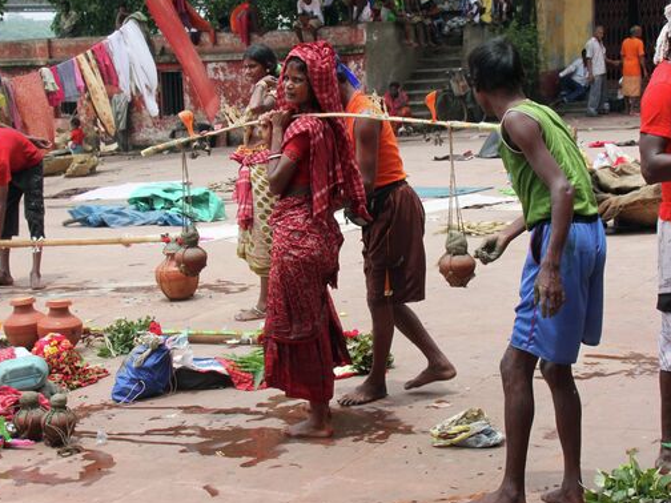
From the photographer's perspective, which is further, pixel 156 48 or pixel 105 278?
pixel 156 48

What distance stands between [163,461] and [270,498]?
77 centimetres

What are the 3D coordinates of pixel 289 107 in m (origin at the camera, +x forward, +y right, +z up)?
(5.32, -0.21, 0.68)

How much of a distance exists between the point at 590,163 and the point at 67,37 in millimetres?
16034

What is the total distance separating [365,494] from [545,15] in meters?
20.6

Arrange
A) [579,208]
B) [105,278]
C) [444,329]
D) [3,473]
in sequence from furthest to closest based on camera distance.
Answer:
[105,278] → [444,329] → [3,473] → [579,208]

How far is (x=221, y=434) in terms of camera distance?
549 centimetres

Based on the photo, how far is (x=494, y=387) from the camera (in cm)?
588

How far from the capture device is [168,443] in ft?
17.7

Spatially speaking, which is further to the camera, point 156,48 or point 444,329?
point 156,48

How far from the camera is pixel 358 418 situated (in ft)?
18.3

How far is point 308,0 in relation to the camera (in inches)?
900

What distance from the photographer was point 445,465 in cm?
481

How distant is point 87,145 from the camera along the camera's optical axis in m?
23.2

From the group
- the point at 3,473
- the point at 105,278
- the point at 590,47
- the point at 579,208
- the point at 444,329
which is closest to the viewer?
the point at 579,208

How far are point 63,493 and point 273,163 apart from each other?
67.8 inches

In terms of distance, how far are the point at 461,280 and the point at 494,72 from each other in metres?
1.77

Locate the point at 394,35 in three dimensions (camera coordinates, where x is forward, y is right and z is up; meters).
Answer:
(22.95, 1.20, 4.37)

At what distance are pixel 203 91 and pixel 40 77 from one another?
2.99 metres

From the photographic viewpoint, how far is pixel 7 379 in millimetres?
5900

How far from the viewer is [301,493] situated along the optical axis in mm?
4610

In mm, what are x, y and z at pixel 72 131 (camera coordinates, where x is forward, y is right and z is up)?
(22716, -5242, 2403)
